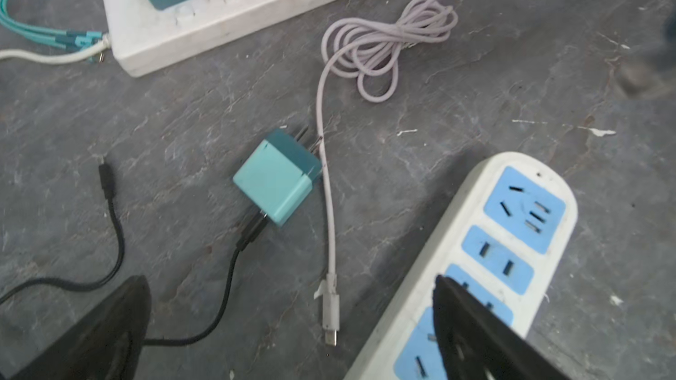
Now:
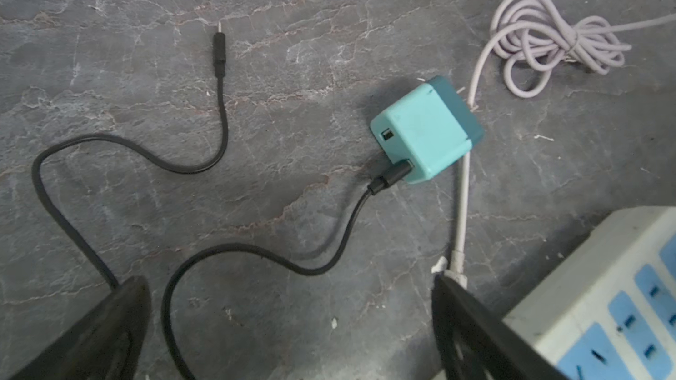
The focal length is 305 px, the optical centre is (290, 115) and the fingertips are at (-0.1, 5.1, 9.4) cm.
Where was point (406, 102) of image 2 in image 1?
[247, 163]
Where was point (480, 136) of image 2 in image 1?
[316, 166]
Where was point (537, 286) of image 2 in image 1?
[403, 279]
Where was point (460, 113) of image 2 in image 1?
[294, 154]
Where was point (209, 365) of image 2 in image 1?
out of view
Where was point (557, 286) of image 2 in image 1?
[409, 277]
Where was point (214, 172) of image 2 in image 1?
[117, 278]
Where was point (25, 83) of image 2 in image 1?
out of view
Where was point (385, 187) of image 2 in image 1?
[250, 240]
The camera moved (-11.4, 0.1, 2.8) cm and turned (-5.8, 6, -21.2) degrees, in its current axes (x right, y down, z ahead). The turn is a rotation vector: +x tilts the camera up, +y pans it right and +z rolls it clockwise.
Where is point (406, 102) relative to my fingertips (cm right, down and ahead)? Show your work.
Same point in image 1: (247, 163)
Lens distortion: small
With the camera's turn undone = (247, 163) rotated by (5.8, -6, 21.2) degrees = (206, 108)
Shift in x = 206 - 406 = -200 px
Pixels from centre = 206 - 290 = -84 px
Depth = (focal length * move right - pixels from centre * move ahead) / shift = (305 * (-11.4) - (-84) * 2.8) / (-200) = (-3477 - (-235.2)) / (-200) = -3241.8 / (-200) = 16.2 cm
Right of the camera = (x - centre x) * depth / focal length = (406 - 290) * 16.2 / 305 = 6.2 cm
Down from the camera = (y - centre y) * depth / focal length = (102 - 115) * 16.2 / 305 = -0.7 cm
From the fingertips = (right, down, depth) - fingertips = (6.2, -0.7, 16.2) - (-0.1, 5.1, 9.4) = (6.3, -5.8, 6.8) cm
If I closed now, would that point be between the fingertips? no
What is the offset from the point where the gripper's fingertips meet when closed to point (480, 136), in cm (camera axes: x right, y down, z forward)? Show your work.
Same point in image 1: (316, 166)
Lens distortion: small
With the camera's turn undone = (316, 166) rotated by (5.8, -6, 21.2) degrees = (270, 135)
Shift in x = 270 - 480 = -210 px
Pixels from centre = 270 - 290 = -20 px
Depth = (focal length * move right - pixels from centre * move ahead) / shift = (305 * (-11.4) - (-20) * 2.8) / (-210) = (-3477 - (-56)) / (-210) = -3421 / (-210) = 16.3 cm
Right of the camera = (x - centre x) * depth / focal length = (480 - 290) * 16.3 / 305 = 10.2 cm
Down from the camera = (y - centre y) * depth / focal length = (136 - 115) * 16.3 / 305 = 1.1 cm
From the fingertips = (right, down, depth) - fingertips = (10.2, 1.1, 16.3) - (-0.1, 5.1, 9.4) = (10.3, -4.0, 6.9) cm
If I closed now, would that point be between the fingertips? no
